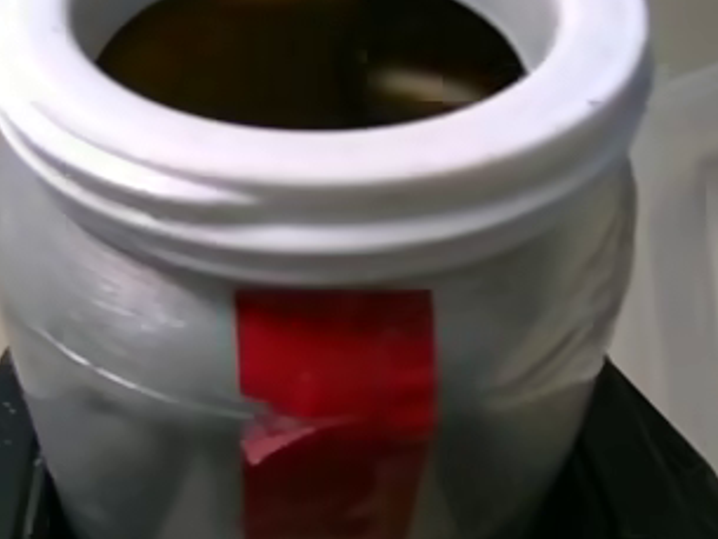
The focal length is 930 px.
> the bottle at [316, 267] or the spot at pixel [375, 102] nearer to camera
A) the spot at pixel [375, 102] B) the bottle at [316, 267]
B)
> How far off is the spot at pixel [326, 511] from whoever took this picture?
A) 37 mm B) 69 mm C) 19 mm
B)
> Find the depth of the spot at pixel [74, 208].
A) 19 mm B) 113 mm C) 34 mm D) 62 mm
D)
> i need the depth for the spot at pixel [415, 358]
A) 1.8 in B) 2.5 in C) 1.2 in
B)
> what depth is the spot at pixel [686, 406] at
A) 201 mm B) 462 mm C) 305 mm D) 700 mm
A)
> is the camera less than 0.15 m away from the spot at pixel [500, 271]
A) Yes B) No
A)
